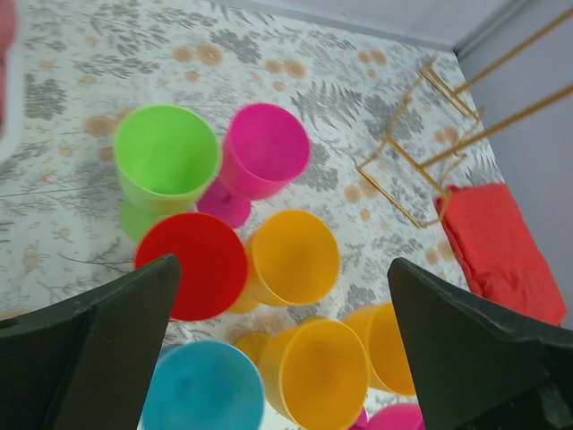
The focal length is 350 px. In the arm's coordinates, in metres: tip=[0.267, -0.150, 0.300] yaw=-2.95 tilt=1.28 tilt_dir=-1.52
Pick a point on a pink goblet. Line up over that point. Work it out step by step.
Pink goblet: at (267, 142)
Where the gripper would land: (206, 303)
Error right in the picture ~ 0.057 m
Error up in the picture ~ 0.175 m
Picture right, in the arm's axes = (cos(yaw), sin(yaw)) = (cos(-2.95), sin(-2.95)) = (-0.982, -0.190)
Picture up, in the arm's axes = (-sin(yaw), cos(yaw)) = (0.190, -0.982)
Move = error right * picture right + error up * picture up = 0.057 * (-0.982, -0.190) + 0.175 * (0.190, -0.982) = (-0.023, -0.183) m
Goal = tip + move = (0.267, -0.150) + (-0.023, -0.183) = (0.244, -0.333) m
Length of the move = sqrt((-0.023)**2 + (-0.183)**2) = 0.184 m
Lined up already (within 0.02 m)? 0.184 >= 0.02, so no
